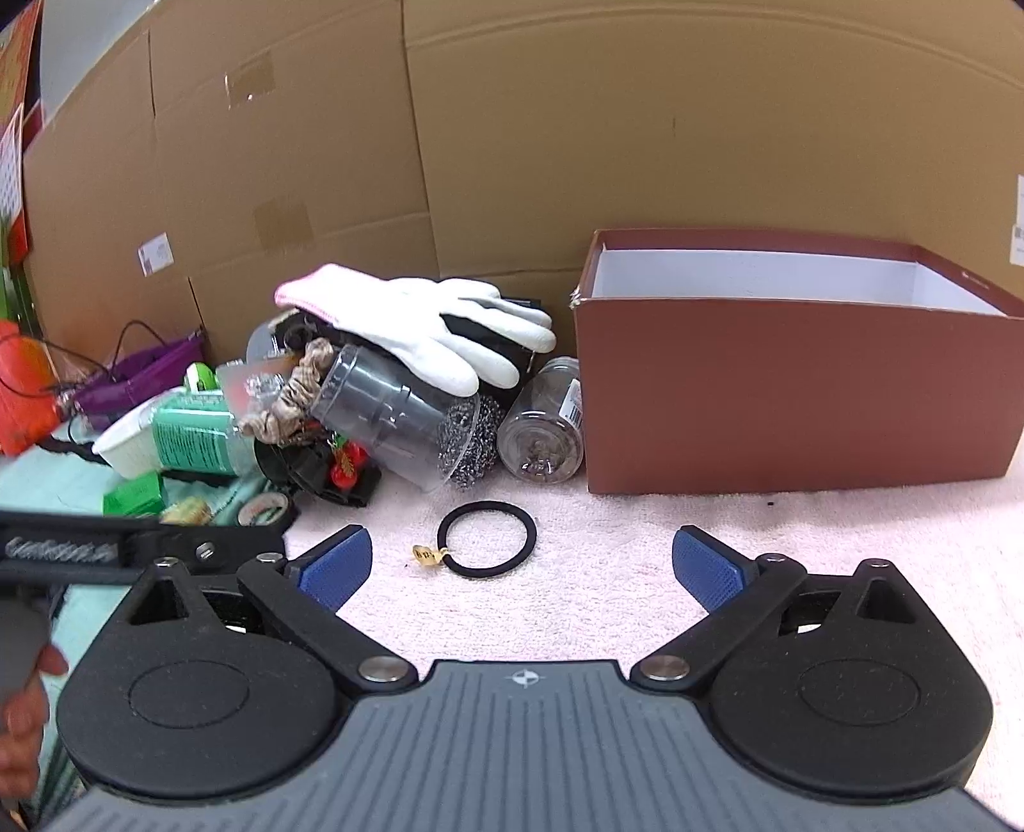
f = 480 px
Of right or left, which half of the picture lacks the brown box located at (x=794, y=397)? left
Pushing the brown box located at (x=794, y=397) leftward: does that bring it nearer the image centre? yes
